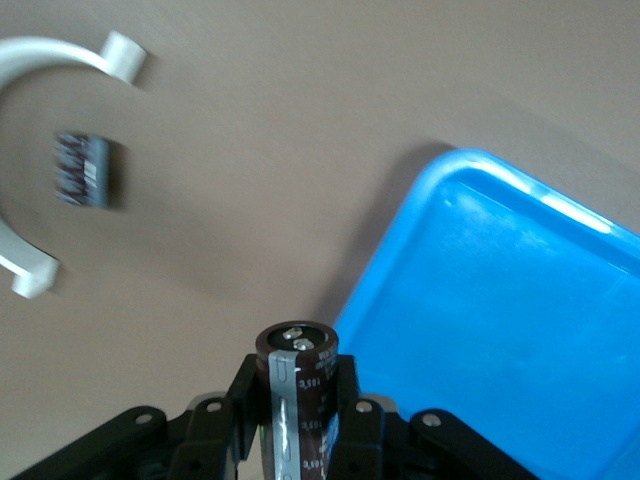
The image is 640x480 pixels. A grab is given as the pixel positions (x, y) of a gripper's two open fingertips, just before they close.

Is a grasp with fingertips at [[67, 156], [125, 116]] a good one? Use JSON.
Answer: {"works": false, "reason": "slips"}

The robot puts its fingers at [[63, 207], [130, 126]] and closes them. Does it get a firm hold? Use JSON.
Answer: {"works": true}

